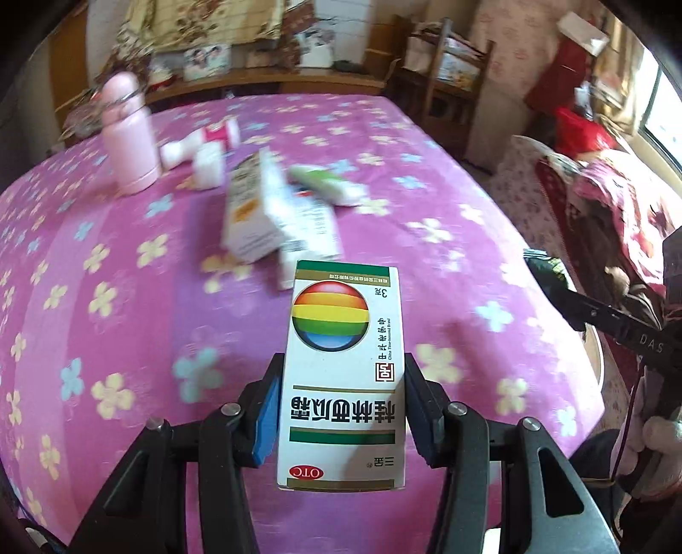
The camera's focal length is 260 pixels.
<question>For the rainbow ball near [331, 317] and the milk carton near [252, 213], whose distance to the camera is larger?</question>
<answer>The milk carton.</answer>
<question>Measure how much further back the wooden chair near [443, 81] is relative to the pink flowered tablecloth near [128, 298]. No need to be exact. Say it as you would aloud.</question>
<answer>Eighty-one centimetres.</answer>
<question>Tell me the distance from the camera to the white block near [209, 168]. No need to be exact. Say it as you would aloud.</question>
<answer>Twenty-four centimetres.</answer>
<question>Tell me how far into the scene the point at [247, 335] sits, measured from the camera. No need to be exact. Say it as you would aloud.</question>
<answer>Eighteen centimetres.</answer>
